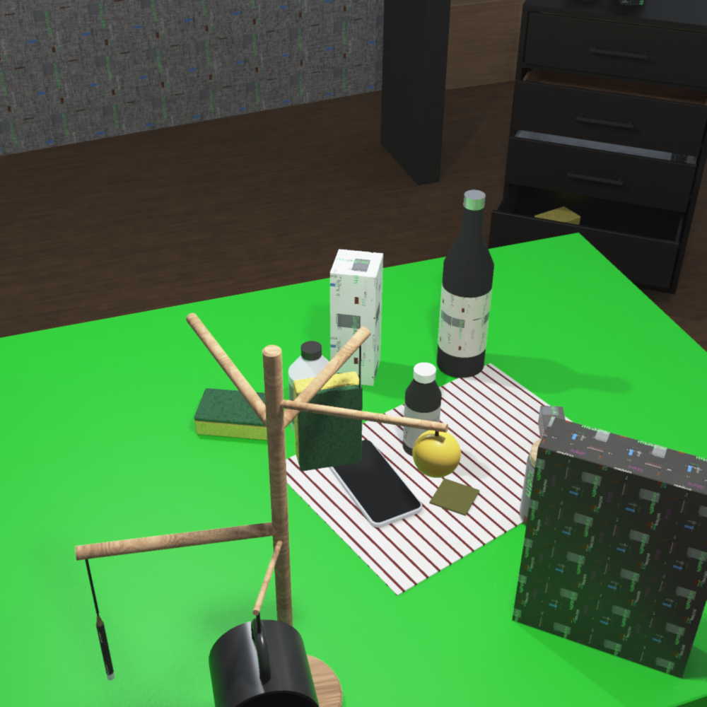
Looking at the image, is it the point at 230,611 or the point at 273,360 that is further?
the point at 230,611

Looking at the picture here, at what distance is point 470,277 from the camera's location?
4.952 feet

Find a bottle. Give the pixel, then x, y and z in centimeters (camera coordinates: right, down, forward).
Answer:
[421,402], at (9.2, 6.7, 140.9)

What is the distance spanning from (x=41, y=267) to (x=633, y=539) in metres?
2.402

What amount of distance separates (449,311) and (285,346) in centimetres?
29.3

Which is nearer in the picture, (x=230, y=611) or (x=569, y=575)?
(x=569, y=575)

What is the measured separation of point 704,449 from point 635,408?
0.122 metres

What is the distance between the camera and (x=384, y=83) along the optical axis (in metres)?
3.657

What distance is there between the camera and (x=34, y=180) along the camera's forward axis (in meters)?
3.559

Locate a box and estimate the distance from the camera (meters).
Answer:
(357,309), 1.525 meters

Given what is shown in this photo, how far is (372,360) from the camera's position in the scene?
157.5cm

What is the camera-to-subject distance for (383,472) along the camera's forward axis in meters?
1.429

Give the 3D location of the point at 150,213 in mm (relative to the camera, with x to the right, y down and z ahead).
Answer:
(-664, -458, 3373)

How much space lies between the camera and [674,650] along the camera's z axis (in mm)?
1151

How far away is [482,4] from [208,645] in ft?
11.220

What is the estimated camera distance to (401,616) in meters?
1.241

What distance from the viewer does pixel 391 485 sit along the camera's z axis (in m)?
1.409

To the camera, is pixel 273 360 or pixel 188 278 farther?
pixel 188 278

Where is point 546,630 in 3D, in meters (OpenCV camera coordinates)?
(0.229, 0.329, 1.221)
